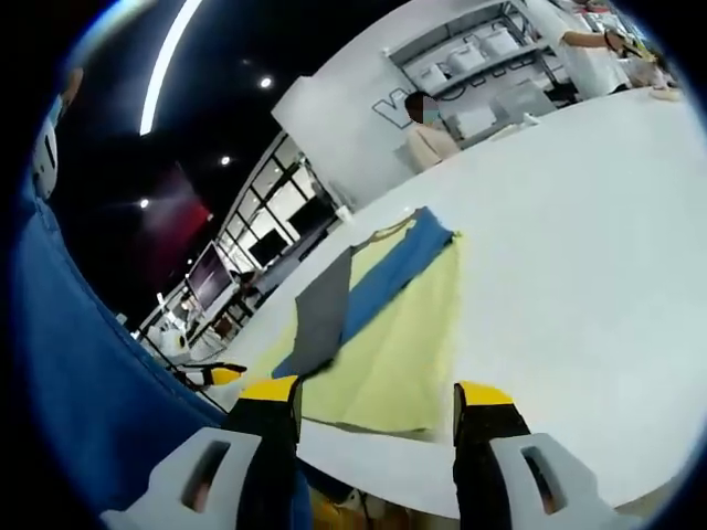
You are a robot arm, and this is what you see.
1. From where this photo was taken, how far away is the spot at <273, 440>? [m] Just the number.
0.059
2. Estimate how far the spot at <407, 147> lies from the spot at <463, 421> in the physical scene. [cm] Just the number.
167.4
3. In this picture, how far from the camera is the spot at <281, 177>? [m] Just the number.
4.023
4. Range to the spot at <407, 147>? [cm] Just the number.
142.9
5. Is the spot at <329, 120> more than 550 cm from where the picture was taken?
No
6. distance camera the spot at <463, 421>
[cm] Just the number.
6.9
